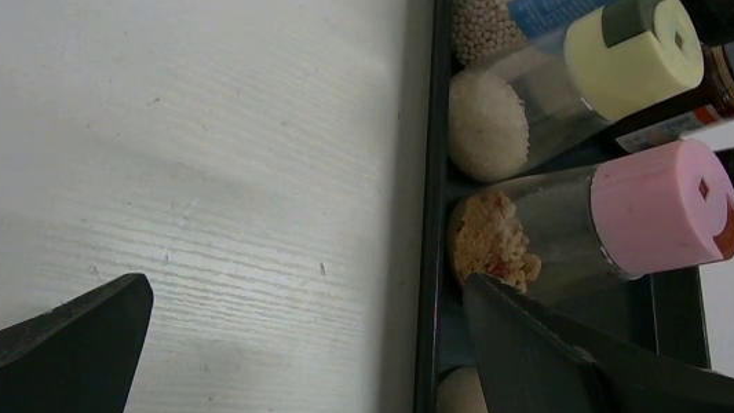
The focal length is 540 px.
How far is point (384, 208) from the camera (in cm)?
25.4
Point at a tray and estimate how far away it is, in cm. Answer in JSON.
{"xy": [654, 311], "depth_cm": 36.2}
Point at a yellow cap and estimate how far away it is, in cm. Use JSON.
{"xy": [632, 54], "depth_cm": 20.4}
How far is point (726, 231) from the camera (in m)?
0.196
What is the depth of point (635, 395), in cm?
6.7
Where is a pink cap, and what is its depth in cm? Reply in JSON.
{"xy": [664, 201], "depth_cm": 18.8}
